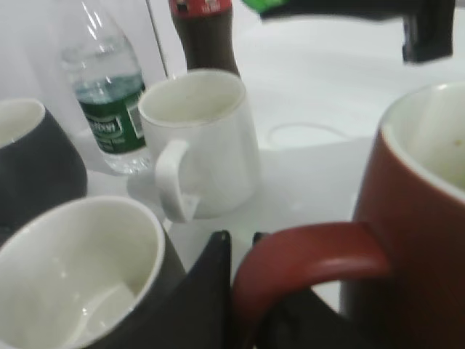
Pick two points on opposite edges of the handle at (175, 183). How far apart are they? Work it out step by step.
True size ≈ 5.4 cm
Opposite edges: (168, 143), (183, 221)
Size in the image = √((183 − 168)² + (221 − 143)²) = 79 px
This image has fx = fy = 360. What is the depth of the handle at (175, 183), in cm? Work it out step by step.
Distance = focal length × true size / size in the image = 360 × 5.4 / 79 = 24.6 cm
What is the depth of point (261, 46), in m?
0.55
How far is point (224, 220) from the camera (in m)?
0.28
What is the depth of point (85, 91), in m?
0.29
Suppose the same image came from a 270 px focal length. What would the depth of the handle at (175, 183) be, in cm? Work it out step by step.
Distance = focal length × true size / size in the image = 270 × 5.4 / 79 = 18.5 cm
